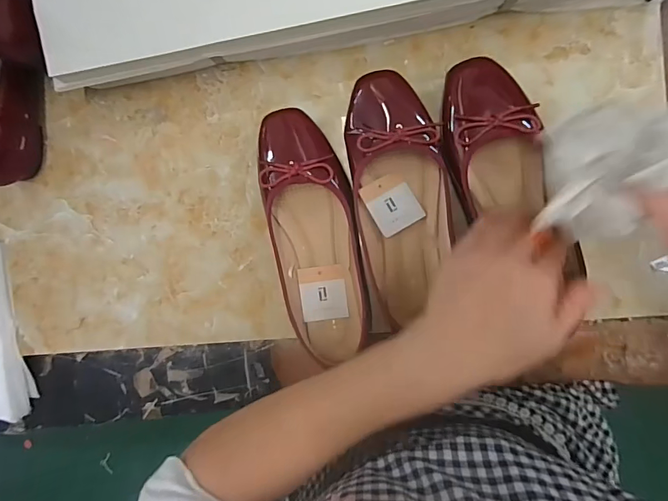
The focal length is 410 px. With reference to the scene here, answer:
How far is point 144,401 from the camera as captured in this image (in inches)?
18.24

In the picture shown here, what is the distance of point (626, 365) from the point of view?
1.323ft

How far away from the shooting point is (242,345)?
1.447 feet

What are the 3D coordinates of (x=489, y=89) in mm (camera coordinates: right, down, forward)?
(132, -139, 357)

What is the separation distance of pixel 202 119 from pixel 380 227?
8.27 inches

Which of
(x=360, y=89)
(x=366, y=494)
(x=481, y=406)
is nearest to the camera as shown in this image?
(x=366, y=494)

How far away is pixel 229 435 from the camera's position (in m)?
0.328

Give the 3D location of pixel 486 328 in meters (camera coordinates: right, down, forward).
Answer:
(0.100, 0.051, 0.281)

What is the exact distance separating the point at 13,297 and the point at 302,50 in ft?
1.364

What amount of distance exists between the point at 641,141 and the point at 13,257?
0.574 m

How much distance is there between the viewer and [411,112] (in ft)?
1.195

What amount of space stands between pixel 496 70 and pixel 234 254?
0.969ft

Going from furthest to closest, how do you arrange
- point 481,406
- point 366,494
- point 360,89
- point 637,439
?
point 637,439 → point 481,406 → point 360,89 → point 366,494

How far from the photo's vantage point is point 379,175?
390 mm

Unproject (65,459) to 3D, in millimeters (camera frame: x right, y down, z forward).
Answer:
(-962, 744, 1468)

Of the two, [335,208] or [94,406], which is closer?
[335,208]

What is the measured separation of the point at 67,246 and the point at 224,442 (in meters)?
0.284

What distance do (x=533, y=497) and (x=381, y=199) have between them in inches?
9.59

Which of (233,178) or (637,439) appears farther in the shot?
(637,439)

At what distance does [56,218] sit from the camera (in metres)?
0.437

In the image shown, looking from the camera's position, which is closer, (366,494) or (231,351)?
(366,494)

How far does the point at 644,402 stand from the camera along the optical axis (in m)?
0.811

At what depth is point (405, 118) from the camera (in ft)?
1.203
